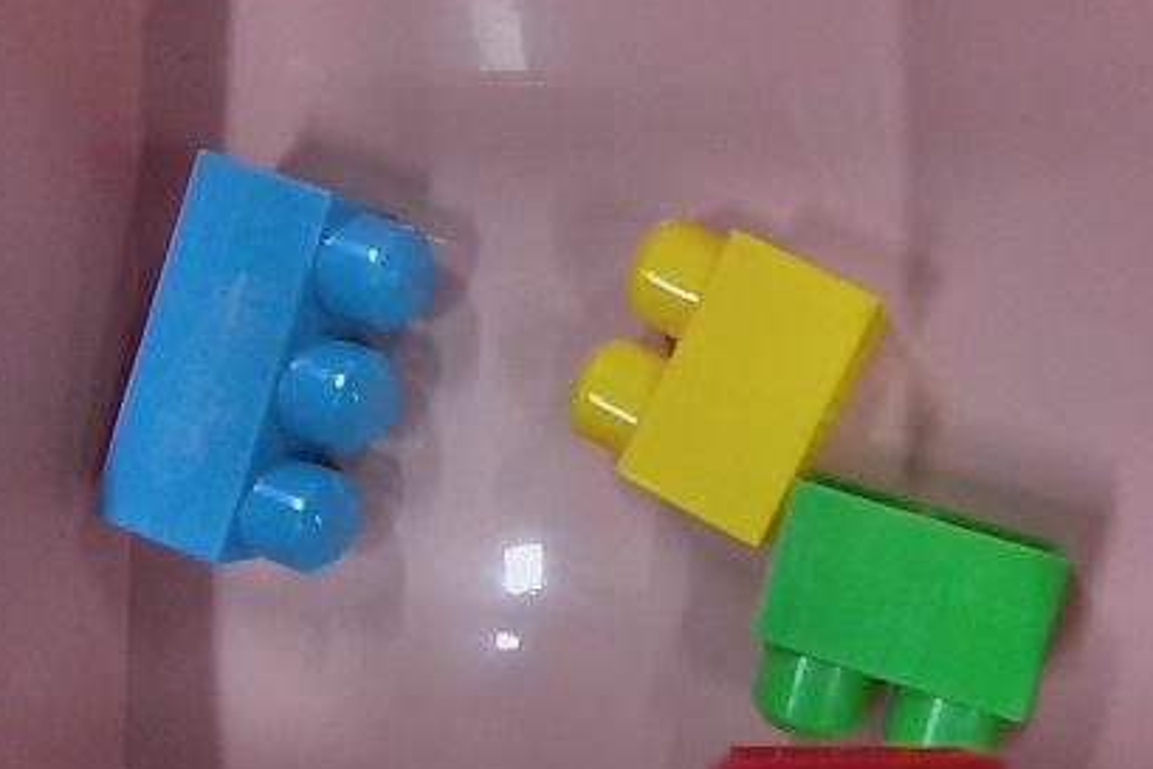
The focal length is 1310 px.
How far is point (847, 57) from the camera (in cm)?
32.5
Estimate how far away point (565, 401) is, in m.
0.340
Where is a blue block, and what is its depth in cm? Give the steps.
Location: (257, 384)
Edge pixels: (210, 559), (325, 190)
Apparent size = sqrt((325 - 210)^2 + (559 - 190)^2) = 387 px
Physical size: about 9.4 cm
Depth = focal length * physical size / apparent size = 1310 * 9.4 / 387 = 31.8 cm
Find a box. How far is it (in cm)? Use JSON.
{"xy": [1109, 57], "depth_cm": 31.5}
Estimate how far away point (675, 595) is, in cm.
33.6
